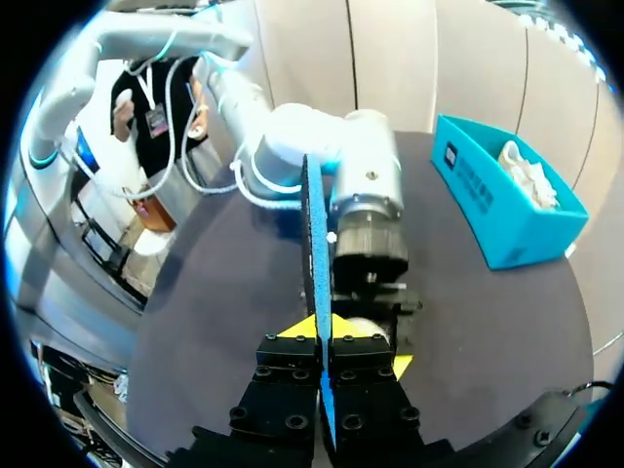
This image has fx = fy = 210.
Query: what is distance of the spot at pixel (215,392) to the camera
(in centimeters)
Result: 19.1 centimeters
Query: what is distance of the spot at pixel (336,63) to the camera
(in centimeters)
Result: 100.4 centimeters
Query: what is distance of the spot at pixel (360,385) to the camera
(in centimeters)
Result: 6.4 centimeters
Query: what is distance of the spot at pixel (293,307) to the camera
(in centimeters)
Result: 27.3 centimeters
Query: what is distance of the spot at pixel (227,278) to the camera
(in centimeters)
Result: 31.4 centimeters
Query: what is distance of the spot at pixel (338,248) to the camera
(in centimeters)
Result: 17.1 centimeters
